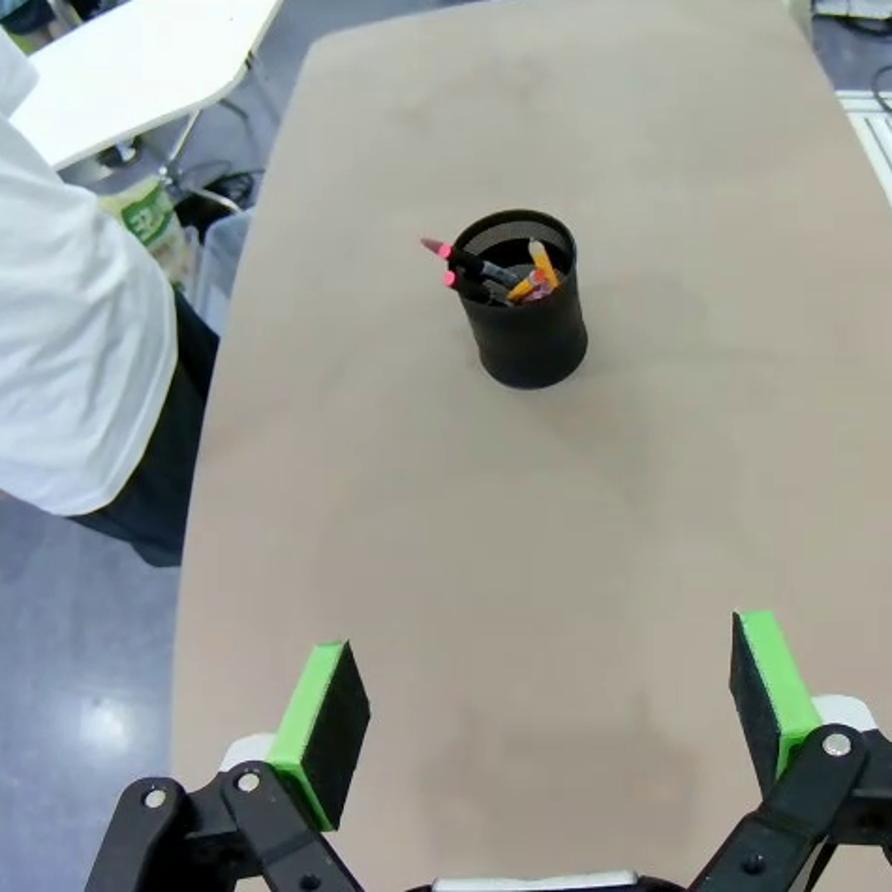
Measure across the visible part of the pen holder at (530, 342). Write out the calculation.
Actual span ≈ 12.5 cm
Edge pixels: (510, 210), (533, 387)
Span in pixels = √((533 − 510)² + (387 − 210)²) = 178 px
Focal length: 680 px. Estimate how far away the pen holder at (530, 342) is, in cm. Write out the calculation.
Distance = focal length × actual span ÷ span in pixels = 680 × 12.5 ÷ 178 = 47.8 cm
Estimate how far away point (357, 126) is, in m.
0.652
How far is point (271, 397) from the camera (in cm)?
52.4
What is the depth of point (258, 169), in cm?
204.6
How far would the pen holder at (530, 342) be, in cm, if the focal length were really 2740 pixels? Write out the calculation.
Distance = focal length × actual span ÷ span in pixels = 2740 × 12.5 ÷ 178 = 192.4 cm
